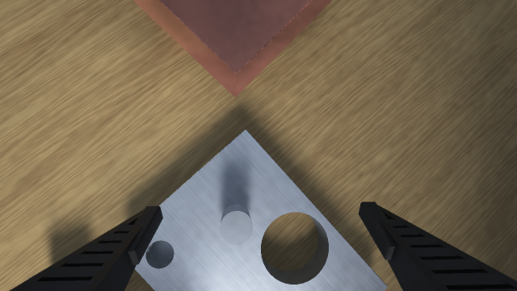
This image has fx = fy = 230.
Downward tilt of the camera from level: 82 deg
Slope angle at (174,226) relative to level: 0 deg
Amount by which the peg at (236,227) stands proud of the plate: 1 inch
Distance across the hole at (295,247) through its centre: 2 inches
